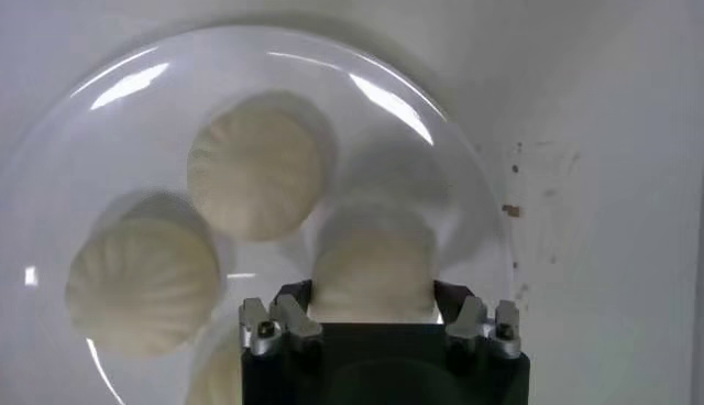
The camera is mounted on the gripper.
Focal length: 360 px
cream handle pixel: not in frame
the spot at x=410, y=74 distance from the spot at x=543, y=261 (cm): 16.1
the spot at x=201, y=165 depth from viewpoint (cm): 21.4
the plate seen at x=440, y=121–the spot at x=491, y=275 distance (cm): 10.8
